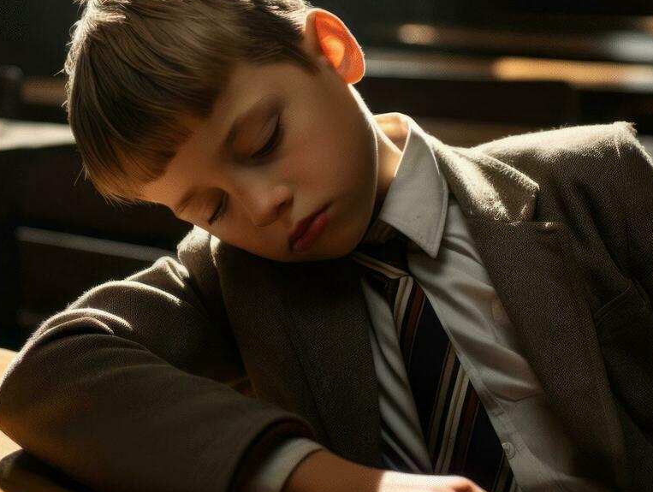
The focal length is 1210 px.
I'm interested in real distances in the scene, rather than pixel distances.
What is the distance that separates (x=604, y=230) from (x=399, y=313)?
0.22 m

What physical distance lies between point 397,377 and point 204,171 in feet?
0.94

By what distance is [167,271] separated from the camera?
3.96 ft

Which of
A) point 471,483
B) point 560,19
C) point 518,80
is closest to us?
point 471,483

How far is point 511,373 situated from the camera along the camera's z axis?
113 centimetres

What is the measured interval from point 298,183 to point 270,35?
0.48ft

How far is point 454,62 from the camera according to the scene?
197 inches

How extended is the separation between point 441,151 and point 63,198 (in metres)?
2.33

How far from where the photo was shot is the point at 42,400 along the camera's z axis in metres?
0.98

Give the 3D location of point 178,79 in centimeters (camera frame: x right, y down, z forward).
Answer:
(-13, -14, 104)

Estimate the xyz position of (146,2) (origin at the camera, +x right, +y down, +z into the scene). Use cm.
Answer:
(-16, -22, 110)

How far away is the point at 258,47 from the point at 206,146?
0.11 m

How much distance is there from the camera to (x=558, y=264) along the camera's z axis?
112 centimetres

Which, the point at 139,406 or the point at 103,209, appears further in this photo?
the point at 103,209

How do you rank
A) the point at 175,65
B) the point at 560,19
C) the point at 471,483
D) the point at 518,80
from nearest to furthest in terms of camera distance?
the point at 471,483 → the point at 175,65 → the point at 518,80 → the point at 560,19

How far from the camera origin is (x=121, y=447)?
35.6 inches

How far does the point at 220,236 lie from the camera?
111 centimetres

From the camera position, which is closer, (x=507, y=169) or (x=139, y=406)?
(x=139, y=406)

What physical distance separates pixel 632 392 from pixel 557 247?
16cm

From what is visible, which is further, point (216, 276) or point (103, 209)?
point (103, 209)

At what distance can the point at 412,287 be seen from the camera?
1.17 meters

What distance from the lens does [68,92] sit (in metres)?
1.18

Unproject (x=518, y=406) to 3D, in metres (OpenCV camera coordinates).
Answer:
(0.18, 0.15, 1.12)
